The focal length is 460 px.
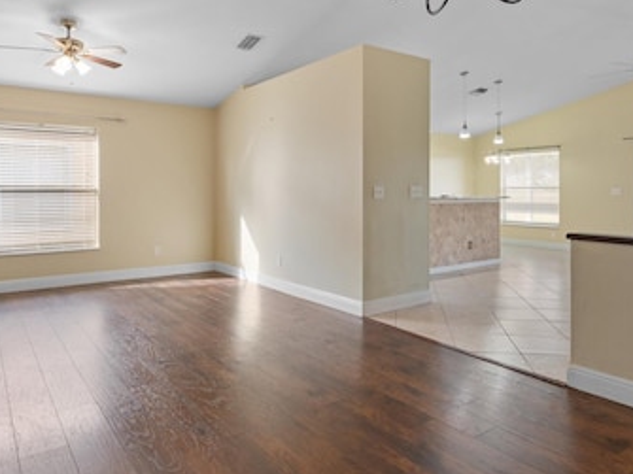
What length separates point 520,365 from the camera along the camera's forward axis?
3.27m

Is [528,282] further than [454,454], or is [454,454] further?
[528,282]

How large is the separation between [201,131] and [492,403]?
570 cm

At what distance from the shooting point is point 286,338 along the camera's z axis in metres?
3.96

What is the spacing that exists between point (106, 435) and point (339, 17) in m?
4.00

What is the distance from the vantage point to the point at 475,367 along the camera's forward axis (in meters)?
3.27

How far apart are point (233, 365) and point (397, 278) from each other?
206cm

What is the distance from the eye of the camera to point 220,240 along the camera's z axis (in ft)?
23.4

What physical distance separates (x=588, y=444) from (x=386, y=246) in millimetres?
2637

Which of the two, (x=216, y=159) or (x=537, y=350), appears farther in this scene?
(x=216, y=159)

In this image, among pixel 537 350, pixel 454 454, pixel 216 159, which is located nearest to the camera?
pixel 454 454

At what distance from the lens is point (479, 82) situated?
7.02m

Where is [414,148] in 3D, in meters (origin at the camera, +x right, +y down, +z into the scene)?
(1.06, -0.98, 4.79)

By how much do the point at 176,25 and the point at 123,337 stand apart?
116 inches

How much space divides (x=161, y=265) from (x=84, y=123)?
7.29ft

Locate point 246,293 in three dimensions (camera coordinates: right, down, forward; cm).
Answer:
(-82, 64, 567)

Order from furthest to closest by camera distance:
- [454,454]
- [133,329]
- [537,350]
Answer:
1. [133,329]
2. [537,350]
3. [454,454]

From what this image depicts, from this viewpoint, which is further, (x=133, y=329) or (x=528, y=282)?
(x=528, y=282)

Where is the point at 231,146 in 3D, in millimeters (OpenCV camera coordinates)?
(-1216, -1355, 6598)

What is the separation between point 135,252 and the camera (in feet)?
21.8

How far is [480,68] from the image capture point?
638cm

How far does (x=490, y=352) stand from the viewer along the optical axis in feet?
11.6

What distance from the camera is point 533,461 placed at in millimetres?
2151
